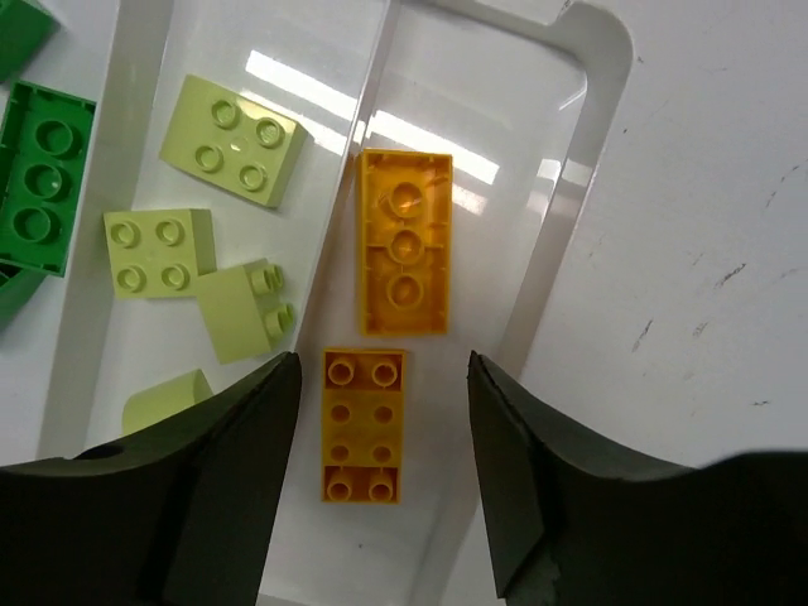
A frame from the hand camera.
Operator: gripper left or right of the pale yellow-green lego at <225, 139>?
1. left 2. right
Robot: 2
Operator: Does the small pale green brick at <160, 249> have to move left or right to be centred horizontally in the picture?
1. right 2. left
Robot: 1
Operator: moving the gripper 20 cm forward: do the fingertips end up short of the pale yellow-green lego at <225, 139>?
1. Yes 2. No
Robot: 2
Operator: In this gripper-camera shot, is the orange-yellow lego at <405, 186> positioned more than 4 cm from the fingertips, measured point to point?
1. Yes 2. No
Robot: 1
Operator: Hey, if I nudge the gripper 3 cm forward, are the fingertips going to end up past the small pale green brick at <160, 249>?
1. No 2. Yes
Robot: 1
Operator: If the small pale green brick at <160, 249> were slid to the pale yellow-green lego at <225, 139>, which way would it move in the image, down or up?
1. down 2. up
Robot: 2
